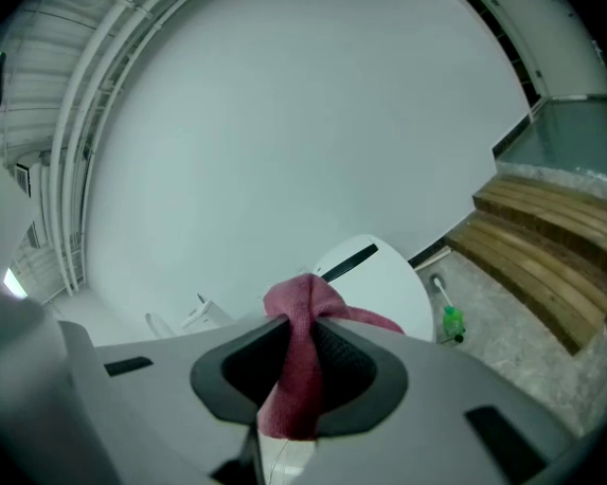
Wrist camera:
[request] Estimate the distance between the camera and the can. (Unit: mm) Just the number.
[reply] Can't see any can.
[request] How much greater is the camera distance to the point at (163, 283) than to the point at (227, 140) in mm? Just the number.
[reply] 449
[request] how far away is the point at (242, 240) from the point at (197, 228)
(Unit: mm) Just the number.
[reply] 344
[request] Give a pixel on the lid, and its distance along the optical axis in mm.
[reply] (377, 277), 540 millimeters
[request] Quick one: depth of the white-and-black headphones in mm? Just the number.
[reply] White-and-black headphones not visible.
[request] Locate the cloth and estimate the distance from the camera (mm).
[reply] (302, 342), 99 millimeters
